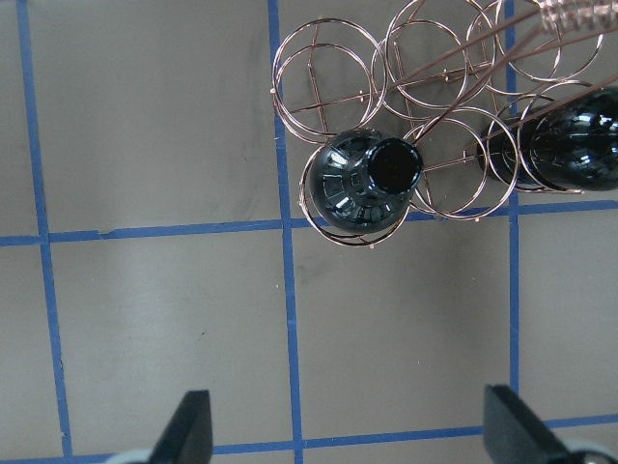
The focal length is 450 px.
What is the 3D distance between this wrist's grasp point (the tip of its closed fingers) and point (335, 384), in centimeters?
33.4

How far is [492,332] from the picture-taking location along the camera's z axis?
47.6cm

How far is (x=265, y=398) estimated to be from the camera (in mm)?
475

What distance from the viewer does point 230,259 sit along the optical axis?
1.505 ft

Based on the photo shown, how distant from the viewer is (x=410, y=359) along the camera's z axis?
1.562ft

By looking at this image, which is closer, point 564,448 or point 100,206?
point 564,448

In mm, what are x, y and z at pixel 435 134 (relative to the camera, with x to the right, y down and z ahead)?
(123, -96, 454)

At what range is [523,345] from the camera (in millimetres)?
479

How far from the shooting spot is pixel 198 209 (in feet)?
1.484

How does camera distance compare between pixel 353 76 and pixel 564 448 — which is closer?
pixel 564 448

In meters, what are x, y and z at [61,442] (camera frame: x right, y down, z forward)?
(-0.269, 0.226, 0.471)

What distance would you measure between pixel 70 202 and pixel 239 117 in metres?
0.190

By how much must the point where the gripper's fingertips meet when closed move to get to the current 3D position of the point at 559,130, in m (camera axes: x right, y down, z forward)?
(0.160, -0.128, 0.150)

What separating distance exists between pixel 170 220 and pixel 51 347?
0.182 meters

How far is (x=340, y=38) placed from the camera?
1.451 feet

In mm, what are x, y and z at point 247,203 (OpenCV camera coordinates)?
(-68, -26, 454)

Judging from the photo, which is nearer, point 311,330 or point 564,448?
point 564,448

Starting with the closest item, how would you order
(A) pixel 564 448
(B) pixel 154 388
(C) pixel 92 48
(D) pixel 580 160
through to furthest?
1. (A) pixel 564 448
2. (D) pixel 580 160
3. (C) pixel 92 48
4. (B) pixel 154 388

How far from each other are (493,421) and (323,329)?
33.9cm

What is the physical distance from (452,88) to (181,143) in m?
0.278

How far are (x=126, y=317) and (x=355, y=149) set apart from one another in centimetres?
31.7

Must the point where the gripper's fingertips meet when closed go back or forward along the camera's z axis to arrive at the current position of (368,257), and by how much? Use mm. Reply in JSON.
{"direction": "forward", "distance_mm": 304}

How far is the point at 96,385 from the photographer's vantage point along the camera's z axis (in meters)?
0.466

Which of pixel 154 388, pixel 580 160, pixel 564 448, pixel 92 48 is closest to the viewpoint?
pixel 564 448

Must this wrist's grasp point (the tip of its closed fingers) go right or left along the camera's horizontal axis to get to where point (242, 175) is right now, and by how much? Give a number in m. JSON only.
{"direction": "left", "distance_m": 0.083}

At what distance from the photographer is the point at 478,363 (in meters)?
0.479

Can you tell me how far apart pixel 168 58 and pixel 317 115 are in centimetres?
15.5
